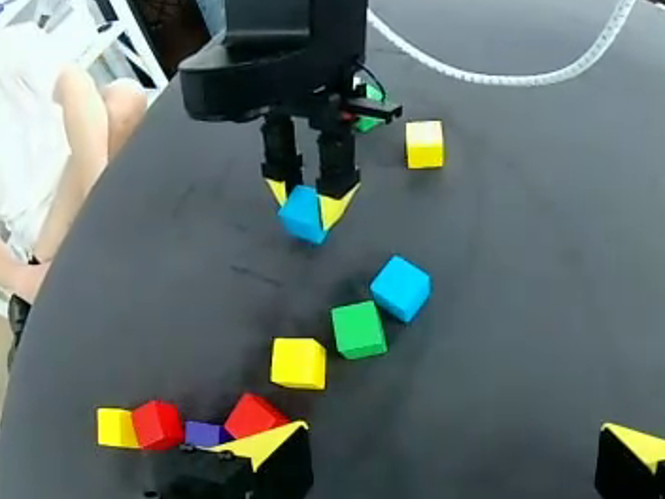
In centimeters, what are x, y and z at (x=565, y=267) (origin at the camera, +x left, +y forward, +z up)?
(-17.8, 26.9, -1.2)

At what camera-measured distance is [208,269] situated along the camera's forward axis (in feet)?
1.140

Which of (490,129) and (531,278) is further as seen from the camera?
(490,129)

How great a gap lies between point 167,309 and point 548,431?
0.328 metres

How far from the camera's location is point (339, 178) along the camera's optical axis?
0.880ft

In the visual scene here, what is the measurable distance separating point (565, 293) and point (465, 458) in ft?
0.474

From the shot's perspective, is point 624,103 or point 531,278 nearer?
point 531,278

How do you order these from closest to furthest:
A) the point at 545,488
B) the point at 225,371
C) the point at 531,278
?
1. the point at 545,488
2. the point at 531,278
3. the point at 225,371

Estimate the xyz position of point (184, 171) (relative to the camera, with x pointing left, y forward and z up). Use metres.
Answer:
(0.169, 0.417, 0.086)

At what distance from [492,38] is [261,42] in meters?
0.352

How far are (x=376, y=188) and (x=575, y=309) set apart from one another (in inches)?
7.60

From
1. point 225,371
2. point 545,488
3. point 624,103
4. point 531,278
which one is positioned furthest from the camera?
point 624,103

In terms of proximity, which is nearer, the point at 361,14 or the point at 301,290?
the point at 361,14

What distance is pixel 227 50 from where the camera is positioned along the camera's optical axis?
0.648 ft

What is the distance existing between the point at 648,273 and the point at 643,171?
11.4 cm

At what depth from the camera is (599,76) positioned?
0.357 metres

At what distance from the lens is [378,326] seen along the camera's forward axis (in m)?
0.256

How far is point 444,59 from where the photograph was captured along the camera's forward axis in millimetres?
410

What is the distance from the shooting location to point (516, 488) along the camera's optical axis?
20.8cm

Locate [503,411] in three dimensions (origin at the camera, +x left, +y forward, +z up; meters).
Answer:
(-0.112, 0.235, -0.110)

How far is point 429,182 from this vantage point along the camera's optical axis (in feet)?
1.093

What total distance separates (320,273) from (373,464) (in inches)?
5.90

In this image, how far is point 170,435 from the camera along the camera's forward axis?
0.267 meters
